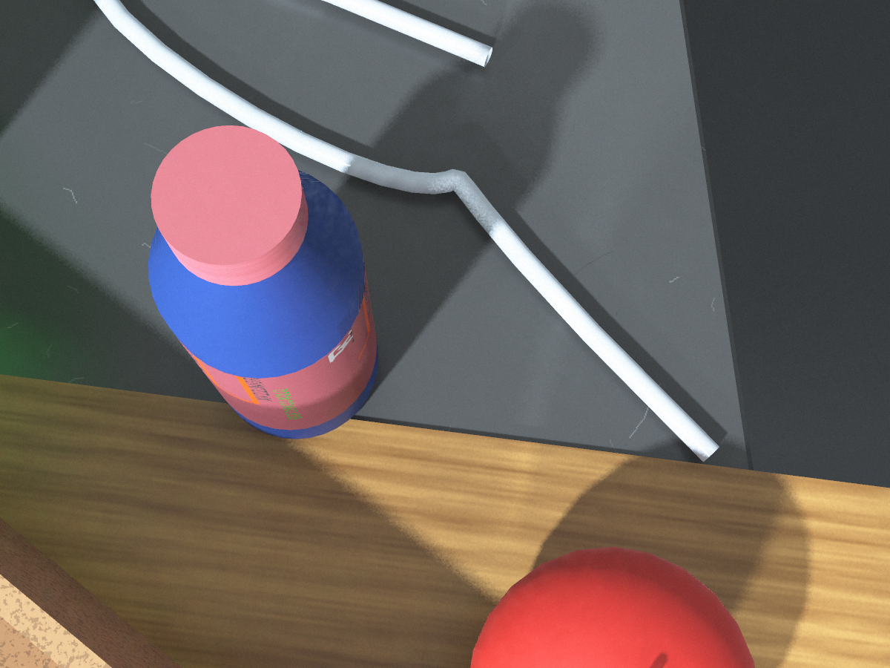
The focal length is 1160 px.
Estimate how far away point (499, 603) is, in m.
0.301
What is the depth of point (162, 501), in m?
0.347
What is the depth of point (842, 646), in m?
0.338
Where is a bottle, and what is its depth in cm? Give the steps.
Position in the image: (262, 282)
Edges: (182, 344), (349, 214)
Size in the image = √((349 - 182)² + (344 - 214)²) = 212 px
True size ≈ 4.9 cm
Distance = focal length · true size / size in the image = 1160 · 4.9 / 212 = 26.8 cm
